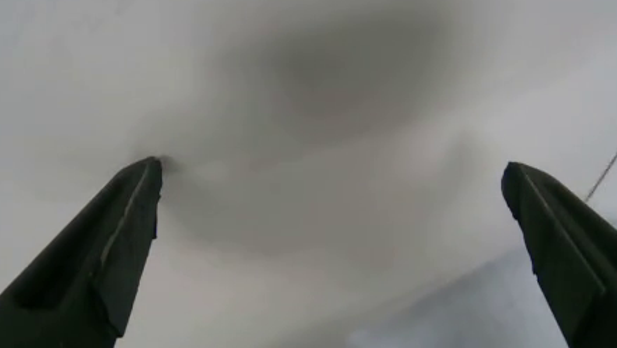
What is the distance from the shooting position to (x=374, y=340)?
0.657 metres

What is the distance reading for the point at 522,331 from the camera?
0.588 metres

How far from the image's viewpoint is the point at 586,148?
12.97 inches

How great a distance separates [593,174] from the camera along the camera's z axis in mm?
370

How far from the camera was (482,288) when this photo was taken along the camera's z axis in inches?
24.51

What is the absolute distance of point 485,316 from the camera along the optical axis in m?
0.611
